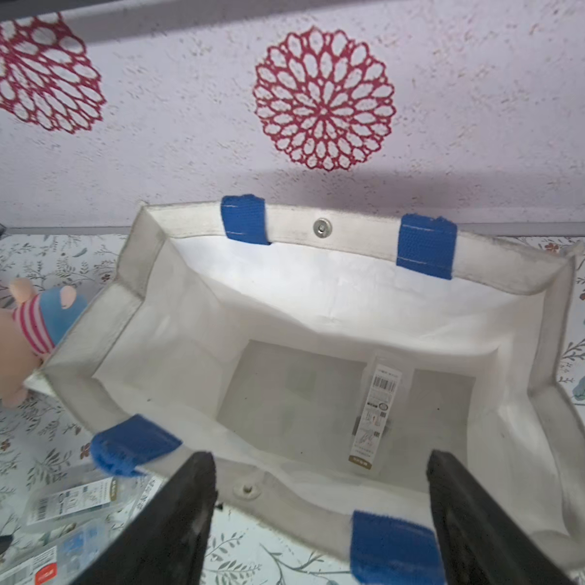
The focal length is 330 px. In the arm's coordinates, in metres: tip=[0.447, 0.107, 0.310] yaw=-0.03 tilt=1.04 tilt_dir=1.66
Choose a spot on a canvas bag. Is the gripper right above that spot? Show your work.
Canvas bag: pixel (298, 287)
Going straight down, the gripper lands at: (361, 491)
Error right in the picture ≈ -0.048 m
Error up in the picture ≈ 0.142 m
Picture right, in the arm's axes = (cos(yaw), sin(yaw)) = (cos(-0.03), sin(-0.03)) = (1.000, -0.030)
Picture up, in the arm's axes = (-sin(yaw), cos(yaw)) = (0.030, 1.000)
Move = error right × picture right + error up × picture up = -0.048 × (1.000, -0.030) + 0.142 × (0.030, 1.000) = (-0.044, 0.143) m
Goal = tip + move = (0.447, 0.107) + (-0.044, 0.143) = (0.403, 0.250) m
Length of the move = √((-0.044)² + 0.143²) = 0.150 m
Lined up (within 0.02 m)? 0.150 ≥ 0.02, so no
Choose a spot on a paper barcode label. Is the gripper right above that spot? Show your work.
Paper barcode label: pixel (386, 379)
Going straight down, the gripper lands at: (361, 491)
Error right in the picture ≈ 0.018 m
Error up in the picture ≈ 0.091 m
Picture right, in the arm's axes = (cos(yaw), sin(yaw)) = (cos(-0.03), sin(-0.03)) = (1.000, -0.030)
Picture up, in the arm's axes = (-sin(yaw), cos(yaw)) = (0.030, 1.000)
Move = error right × picture right + error up × picture up = 0.018 × (1.000, -0.030) + 0.091 × (0.030, 1.000) = (0.021, 0.090) m
Goal = tip + move = (0.447, 0.107) + (0.021, 0.090) = (0.468, 0.197) m
Length of the move = √(0.021² + 0.090²) = 0.092 m
Lined up (within 0.02 m)? 0.092 ≥ 0.02, so no
